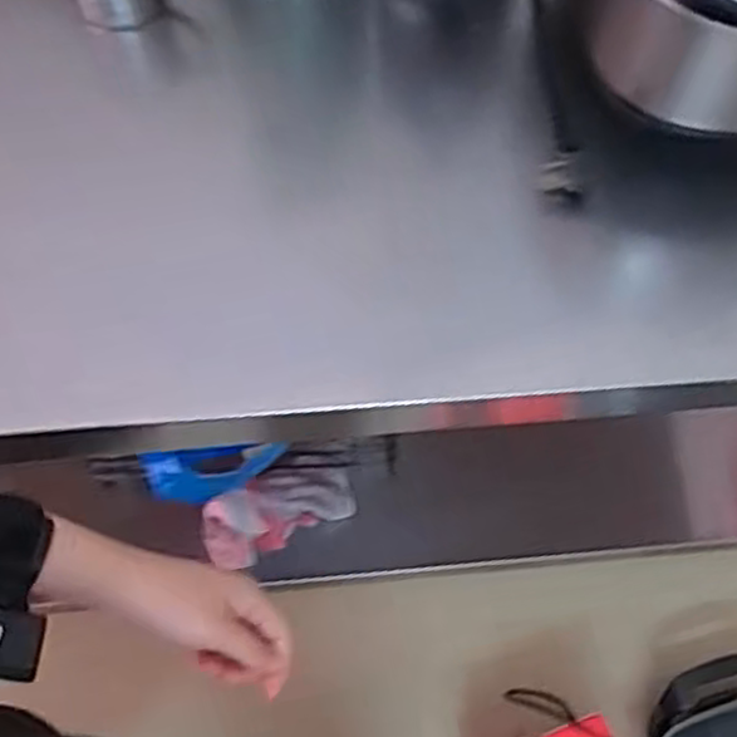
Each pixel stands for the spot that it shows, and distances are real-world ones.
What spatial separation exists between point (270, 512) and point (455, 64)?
607mm

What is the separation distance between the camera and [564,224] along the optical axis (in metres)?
0.916

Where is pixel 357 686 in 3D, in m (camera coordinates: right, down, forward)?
(-0.017, 0.457, 1.213)

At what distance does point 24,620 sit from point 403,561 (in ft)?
2.628

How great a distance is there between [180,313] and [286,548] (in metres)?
0.359

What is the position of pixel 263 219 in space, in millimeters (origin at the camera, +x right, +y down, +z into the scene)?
(-110, -150, 1002)

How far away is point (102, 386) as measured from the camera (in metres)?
1.071

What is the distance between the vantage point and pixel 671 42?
710 mm

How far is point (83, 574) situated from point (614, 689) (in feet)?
3.166

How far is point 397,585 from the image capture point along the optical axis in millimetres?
1246

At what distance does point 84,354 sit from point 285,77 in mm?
392

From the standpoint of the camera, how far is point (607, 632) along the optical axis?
1.252 m

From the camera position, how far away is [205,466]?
1094 mm

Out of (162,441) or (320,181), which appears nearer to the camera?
(162,441)

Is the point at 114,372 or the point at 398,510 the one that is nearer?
the point at 114,372

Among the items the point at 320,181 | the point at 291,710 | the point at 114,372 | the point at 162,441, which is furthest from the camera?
the point at 291,710

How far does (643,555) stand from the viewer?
1.247 meters

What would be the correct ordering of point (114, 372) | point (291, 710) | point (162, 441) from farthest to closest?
point (291, 710), point (114, 372), point (162, 441)

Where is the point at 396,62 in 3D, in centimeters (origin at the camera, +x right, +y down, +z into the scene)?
(2.9, -27.6, 89.2)

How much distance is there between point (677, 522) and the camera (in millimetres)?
1178

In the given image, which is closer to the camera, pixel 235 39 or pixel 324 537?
pixel 235 39

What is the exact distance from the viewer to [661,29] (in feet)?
2.305

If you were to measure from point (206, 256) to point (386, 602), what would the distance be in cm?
53.7
